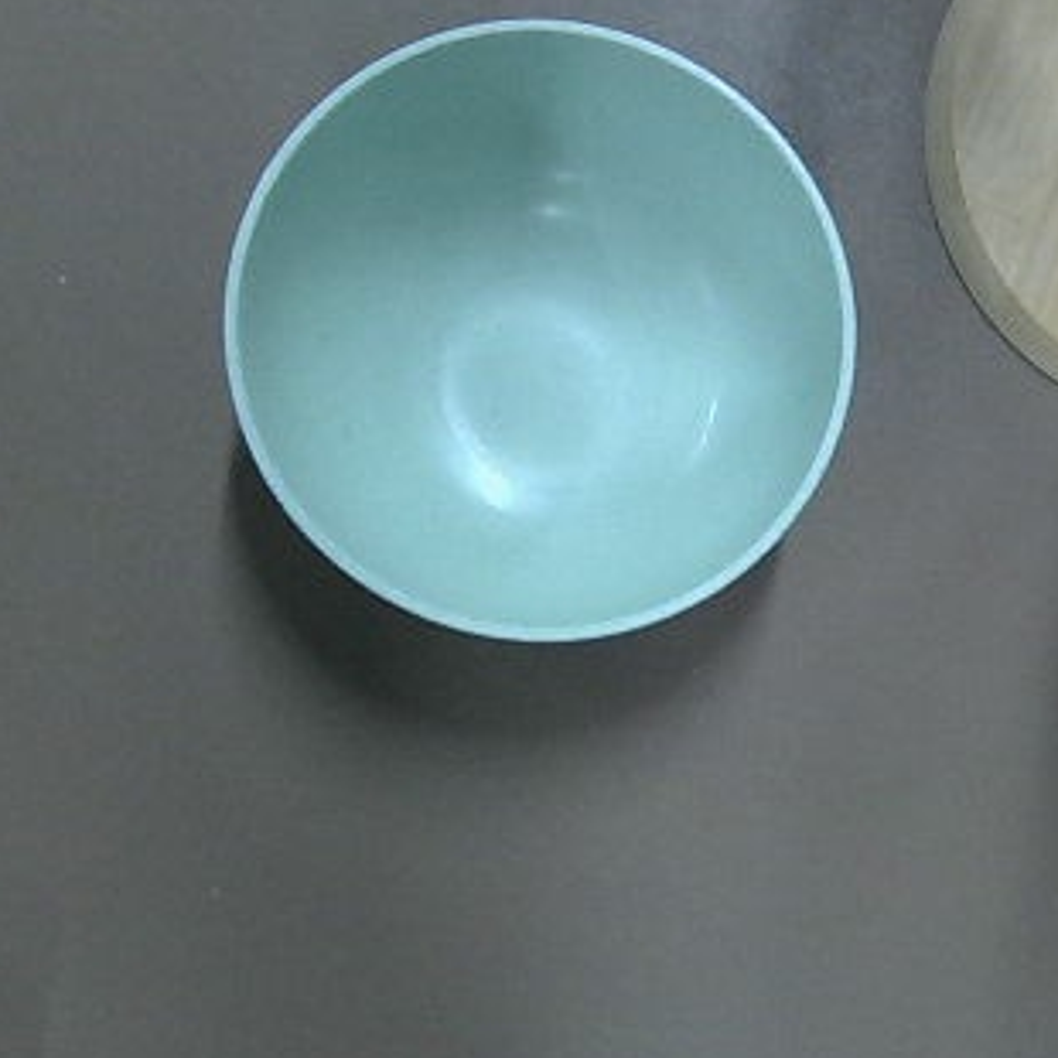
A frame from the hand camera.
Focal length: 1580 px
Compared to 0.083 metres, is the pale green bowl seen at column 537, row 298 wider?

yes

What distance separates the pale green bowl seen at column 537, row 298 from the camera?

about 0.383 metres

